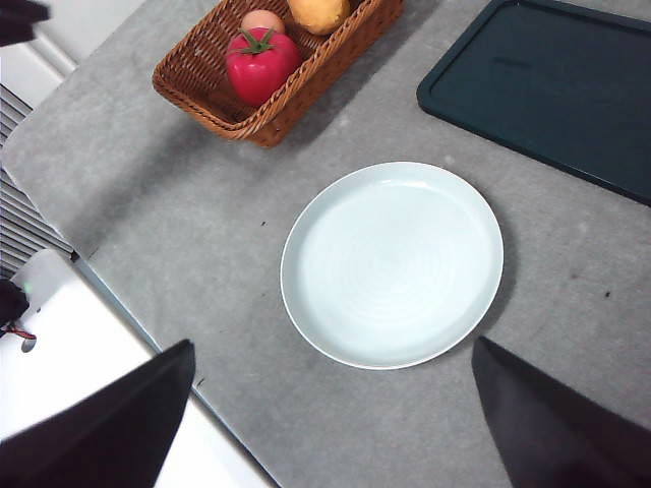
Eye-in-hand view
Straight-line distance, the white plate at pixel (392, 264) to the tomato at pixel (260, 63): 24.7 cm.
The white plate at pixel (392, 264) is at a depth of 38.8 cm.
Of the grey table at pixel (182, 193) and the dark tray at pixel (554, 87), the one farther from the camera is the grey table.
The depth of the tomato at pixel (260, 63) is 46.5 cm.
